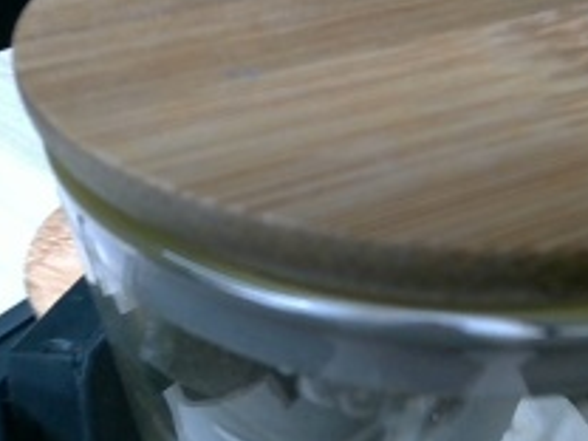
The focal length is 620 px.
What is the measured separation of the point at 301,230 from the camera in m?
0.041

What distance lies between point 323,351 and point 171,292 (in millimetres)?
13

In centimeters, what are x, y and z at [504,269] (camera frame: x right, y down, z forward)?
(1.4, 0.3, 4.0)

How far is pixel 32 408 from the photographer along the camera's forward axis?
0.069 m

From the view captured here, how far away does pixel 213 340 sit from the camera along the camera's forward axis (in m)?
0.050

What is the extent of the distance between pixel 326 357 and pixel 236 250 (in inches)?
0.44

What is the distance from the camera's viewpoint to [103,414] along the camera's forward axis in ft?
0.237

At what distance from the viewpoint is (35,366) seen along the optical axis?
0.226 ft

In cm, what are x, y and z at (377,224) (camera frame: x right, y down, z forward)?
(0.6, 0.0, 4.1)

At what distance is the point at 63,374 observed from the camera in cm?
6.8

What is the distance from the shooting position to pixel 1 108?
0.404 m

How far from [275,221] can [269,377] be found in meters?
0.016

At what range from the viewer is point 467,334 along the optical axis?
0.140ft

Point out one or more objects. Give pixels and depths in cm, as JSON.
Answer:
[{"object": "wooden-lidded jar", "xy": [456, 253], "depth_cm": 3.9}]
